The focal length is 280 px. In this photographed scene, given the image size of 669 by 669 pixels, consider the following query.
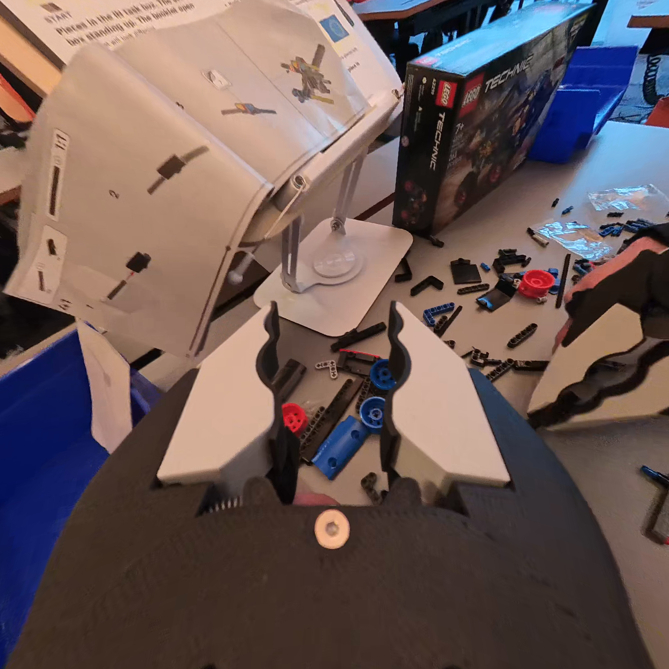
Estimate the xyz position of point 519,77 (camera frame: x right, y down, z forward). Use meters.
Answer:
(0.213, -0.296, 0.323)

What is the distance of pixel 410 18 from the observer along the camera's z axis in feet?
5.830

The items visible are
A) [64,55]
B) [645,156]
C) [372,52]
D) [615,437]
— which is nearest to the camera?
[64,55]

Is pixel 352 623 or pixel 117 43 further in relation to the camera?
pixel 117 43

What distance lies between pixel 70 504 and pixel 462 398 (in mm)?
385

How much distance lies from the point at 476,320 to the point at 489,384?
27.3 centimetres

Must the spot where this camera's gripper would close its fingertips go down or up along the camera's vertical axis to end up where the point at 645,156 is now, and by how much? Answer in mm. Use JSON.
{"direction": "up", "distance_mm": 274}

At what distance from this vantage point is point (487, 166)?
40.4cm

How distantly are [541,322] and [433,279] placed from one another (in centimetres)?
12.9

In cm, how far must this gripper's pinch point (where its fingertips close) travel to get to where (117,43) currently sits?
22.6

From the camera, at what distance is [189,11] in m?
0.212

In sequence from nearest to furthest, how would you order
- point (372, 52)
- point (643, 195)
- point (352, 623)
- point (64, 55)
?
point (352, 623), point (64, 55), point (372, 52), point (643, 195)

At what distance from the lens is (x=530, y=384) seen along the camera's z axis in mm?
276

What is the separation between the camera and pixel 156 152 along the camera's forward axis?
17.7 cm

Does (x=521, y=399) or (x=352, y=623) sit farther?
(x=521, y=399)

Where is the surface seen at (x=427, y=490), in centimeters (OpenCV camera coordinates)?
(2.2, 3.7, 6.6)

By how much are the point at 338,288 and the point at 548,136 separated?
44.3cm

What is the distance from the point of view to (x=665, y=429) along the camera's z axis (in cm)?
23.6

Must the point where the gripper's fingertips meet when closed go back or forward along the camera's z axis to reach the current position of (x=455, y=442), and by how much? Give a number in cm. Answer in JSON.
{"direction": "back", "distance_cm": 8.4}

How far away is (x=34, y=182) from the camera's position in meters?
0.178

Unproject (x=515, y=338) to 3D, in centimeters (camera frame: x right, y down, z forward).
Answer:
(19.2, 0.4, 29.7)

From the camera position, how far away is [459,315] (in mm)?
338

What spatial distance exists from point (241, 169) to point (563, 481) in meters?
0.216

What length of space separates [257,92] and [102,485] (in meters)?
0.276

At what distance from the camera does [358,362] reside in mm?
317

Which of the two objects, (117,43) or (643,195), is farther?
(643,195)

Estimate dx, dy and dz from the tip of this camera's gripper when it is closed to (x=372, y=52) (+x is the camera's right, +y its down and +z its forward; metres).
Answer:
(0.044, -0.313, 0.175)
